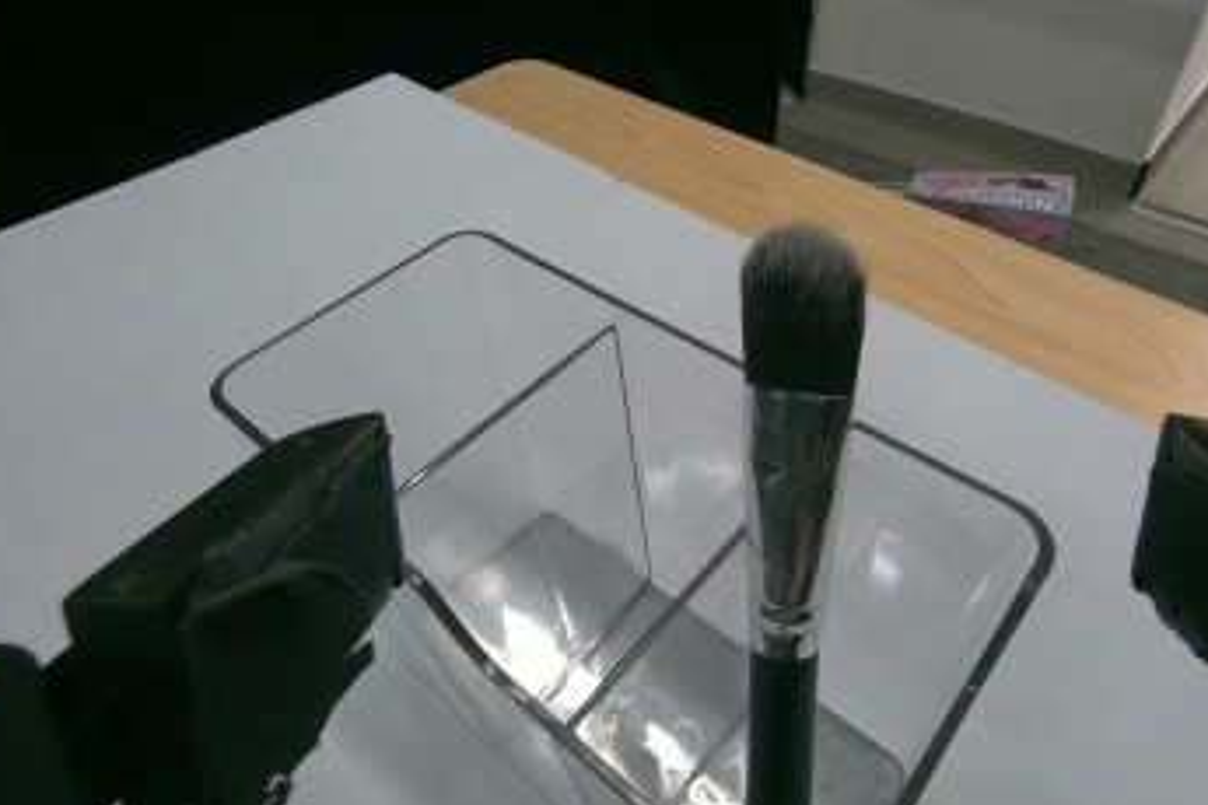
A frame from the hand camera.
Swinging the camera right or left would put the silver ferrule closer to the centre of view. Which is it?
Right
Which way, right or left, is the correct direction to pan the camera to centre the silver ferrule?
Right
